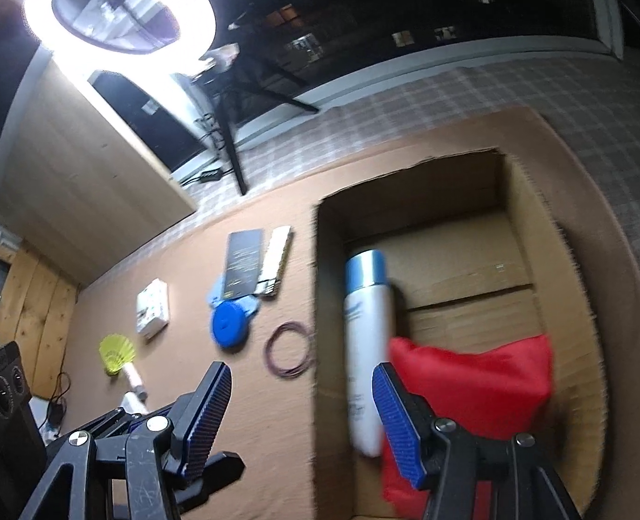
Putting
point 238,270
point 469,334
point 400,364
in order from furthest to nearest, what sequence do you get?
point 238,270, point 469,334, point 400,364

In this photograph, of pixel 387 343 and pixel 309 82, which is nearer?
pixel 387 343

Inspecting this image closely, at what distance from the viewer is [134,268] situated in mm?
508

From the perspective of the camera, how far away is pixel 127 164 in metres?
0.388

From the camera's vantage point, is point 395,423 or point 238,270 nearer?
point 395,423

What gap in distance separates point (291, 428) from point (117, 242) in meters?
0.558

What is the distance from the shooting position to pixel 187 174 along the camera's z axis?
1.800 feet

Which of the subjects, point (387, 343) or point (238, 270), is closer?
point (387, 343)

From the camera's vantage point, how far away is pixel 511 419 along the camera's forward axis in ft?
0.354

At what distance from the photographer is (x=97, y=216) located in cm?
46.7

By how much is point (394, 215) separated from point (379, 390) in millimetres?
172

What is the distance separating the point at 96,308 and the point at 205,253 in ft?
1.408

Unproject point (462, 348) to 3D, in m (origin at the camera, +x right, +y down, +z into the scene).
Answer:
(0.106, 0.061, 0.186)

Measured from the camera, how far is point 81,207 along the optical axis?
1.456ft

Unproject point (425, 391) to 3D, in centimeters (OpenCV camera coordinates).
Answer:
(6.0, 7.1, 14.2)

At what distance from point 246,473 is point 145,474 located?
224 mm

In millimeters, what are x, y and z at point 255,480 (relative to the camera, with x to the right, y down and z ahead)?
(-57, 201, 202)

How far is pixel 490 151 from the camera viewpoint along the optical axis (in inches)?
7.10

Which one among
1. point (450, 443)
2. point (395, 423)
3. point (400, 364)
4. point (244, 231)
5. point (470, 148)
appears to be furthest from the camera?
point (244, 231)

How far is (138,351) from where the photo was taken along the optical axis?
374mm

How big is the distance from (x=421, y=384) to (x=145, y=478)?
0.143 meters

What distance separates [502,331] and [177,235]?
49.5cm

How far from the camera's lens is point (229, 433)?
23.9 cm
